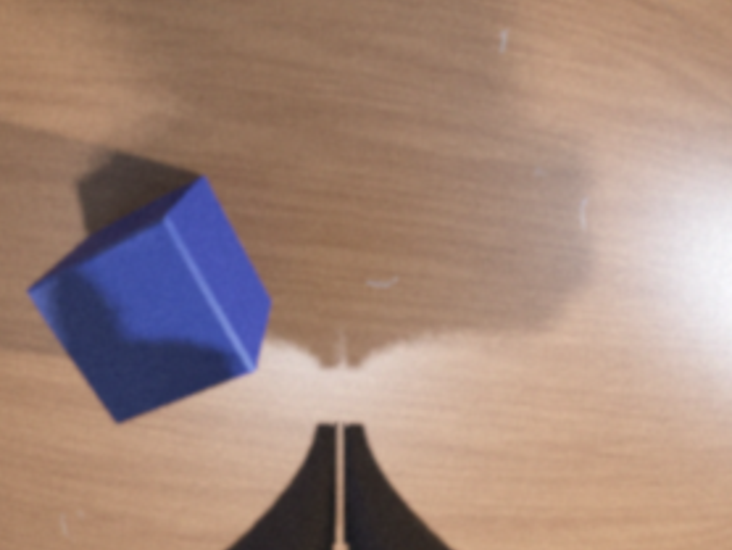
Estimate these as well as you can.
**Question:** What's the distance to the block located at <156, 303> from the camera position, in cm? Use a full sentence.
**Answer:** The z-distance from the camera to the block located at <156, 303> is 10.5 cm.

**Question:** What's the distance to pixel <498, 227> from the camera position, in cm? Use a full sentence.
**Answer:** The z-distance from the camera to pixel <498, 227> is 14.0 cm.

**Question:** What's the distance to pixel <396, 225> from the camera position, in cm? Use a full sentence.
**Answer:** The z-distance from the camera to pixel <396, 225> is 13.9 cm.

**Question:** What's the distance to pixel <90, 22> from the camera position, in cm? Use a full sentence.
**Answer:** The z-distance from the camera to pixel <90, 22> is 11.6 cm.

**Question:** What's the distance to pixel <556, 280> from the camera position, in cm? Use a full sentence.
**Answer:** The z-distance from the camera to pixel <556, 280> is 14.7 cm.

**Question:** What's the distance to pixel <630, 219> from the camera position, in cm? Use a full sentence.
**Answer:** The z-distance from the camera to pixel <630, 219> is 14.2 cm.

